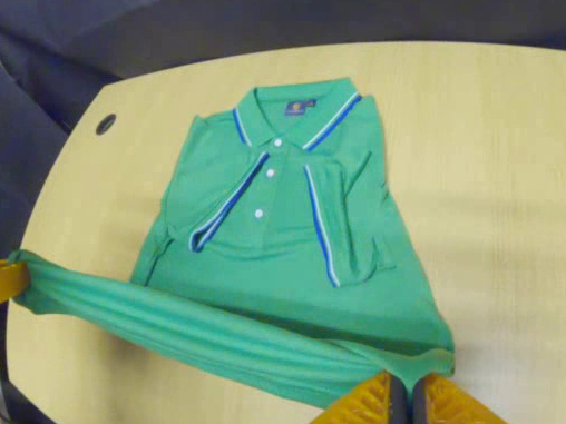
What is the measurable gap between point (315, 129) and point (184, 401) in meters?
0.39

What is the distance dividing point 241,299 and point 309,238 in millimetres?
100

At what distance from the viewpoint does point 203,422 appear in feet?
1.02

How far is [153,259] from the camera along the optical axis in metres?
0.42

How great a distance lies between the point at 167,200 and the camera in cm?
45.9

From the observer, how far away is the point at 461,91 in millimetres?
398

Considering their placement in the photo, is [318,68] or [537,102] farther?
[318,68]

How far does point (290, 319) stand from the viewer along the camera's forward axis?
0.33m

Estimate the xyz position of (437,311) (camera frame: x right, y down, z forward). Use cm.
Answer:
(12.9, 9.9, 27.9)

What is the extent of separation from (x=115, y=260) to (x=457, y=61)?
573 mm

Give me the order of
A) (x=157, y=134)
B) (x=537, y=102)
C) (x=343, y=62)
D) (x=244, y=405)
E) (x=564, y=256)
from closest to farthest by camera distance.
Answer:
(x=564, y=256) → (x=244, y=405) → (x=537, y=102) → (x=343, y=62) → (x=157, y=134)

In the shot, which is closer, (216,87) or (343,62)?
(343,62)

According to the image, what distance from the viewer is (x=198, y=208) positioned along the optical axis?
16.93 inches

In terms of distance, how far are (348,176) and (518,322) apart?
9.35 inches

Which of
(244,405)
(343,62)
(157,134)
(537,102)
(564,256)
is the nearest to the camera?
(564,256)

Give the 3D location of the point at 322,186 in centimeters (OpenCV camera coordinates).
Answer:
(4.2, -3.1, 37.9)

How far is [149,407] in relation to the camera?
0.34 m

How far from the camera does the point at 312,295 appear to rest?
33.2 cm

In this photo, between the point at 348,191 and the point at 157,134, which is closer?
the point at 348,191

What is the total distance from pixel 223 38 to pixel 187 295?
47.6 cm

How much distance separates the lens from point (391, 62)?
1.530 ft

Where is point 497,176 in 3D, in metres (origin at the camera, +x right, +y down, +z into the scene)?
(0.220, -0.044, 0.323)

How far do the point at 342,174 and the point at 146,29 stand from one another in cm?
51.5
